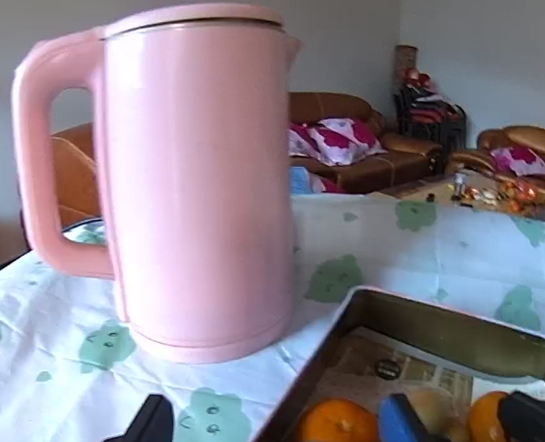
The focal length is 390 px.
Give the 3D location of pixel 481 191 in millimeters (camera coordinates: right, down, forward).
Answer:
(1111, -205, 1874)

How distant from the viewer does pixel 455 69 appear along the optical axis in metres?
3.827

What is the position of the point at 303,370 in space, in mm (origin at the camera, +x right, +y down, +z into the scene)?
(15, 71, 176)

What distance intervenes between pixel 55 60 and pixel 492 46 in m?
4.523

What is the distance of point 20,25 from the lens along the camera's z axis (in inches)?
65.06

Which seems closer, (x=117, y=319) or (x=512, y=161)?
(x=117, y=319)

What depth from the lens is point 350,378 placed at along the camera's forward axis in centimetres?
23.0

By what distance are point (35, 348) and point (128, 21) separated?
238 millimetres

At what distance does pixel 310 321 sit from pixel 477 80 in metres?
4.374

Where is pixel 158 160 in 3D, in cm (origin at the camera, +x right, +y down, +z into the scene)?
(-6.5, -3.6, 21.6)

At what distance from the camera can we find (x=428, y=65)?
13.207ft

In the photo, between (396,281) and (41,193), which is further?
(396,281)

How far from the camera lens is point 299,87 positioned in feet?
10.695

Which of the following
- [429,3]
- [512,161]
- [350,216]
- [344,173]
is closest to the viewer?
[350,216]

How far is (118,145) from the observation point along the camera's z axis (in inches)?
8.46

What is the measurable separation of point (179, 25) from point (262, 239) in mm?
143

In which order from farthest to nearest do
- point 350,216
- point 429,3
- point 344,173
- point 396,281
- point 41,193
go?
point 429,3 > point 344,173 > point 350,216 > point 396,281 > point 41,193

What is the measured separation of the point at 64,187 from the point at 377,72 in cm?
365.5

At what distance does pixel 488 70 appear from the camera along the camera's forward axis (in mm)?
3557

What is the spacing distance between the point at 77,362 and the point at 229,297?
12.3cm

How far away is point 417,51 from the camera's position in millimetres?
4090

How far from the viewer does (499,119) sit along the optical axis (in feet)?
11.807

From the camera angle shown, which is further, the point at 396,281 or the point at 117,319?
the point at 396,281
